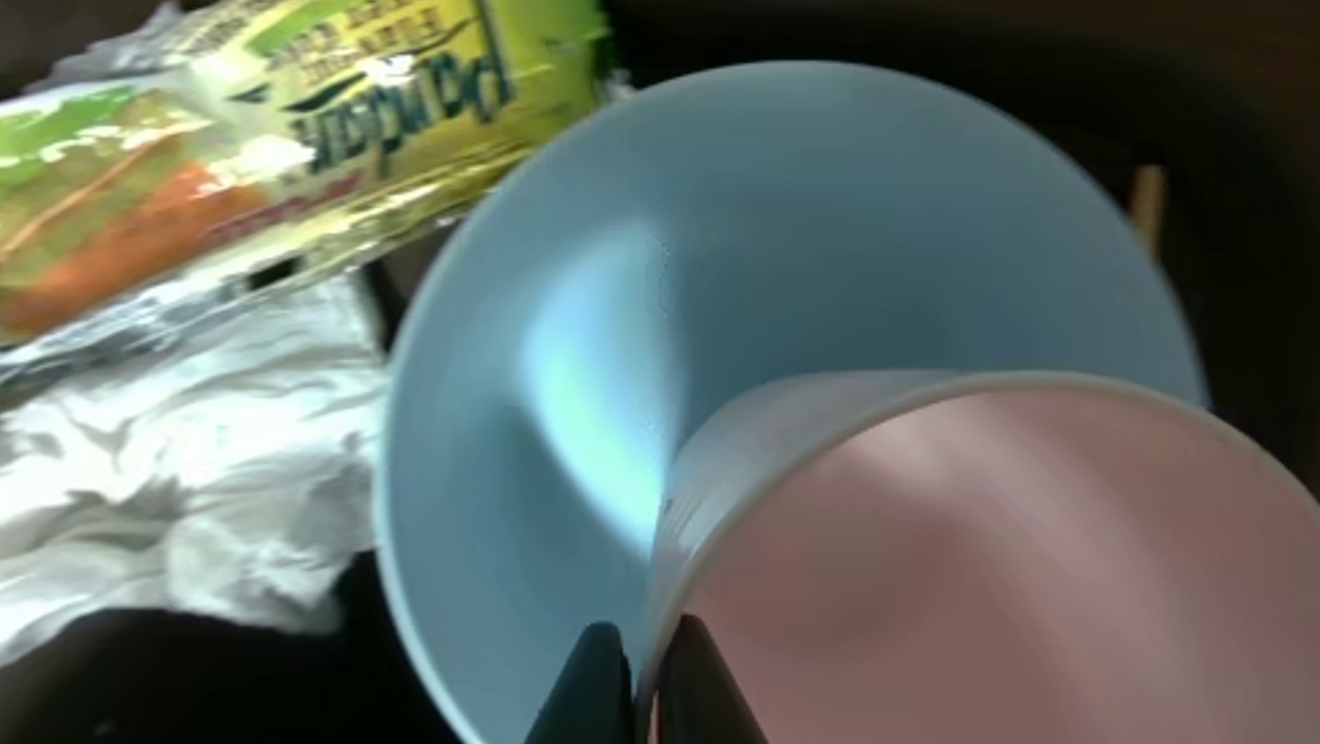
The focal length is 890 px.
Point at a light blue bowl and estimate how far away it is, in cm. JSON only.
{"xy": [802, 218], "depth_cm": 14.7}
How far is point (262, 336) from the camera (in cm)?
16.1
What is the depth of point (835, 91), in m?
0.130
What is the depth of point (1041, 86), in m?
0.172
